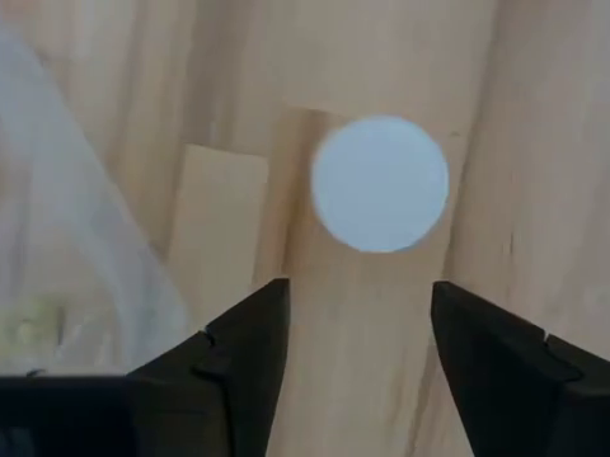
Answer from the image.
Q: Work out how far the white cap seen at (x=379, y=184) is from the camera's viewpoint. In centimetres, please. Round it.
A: 14 centimetres
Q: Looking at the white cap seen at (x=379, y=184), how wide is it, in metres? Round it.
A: 0.05 metres
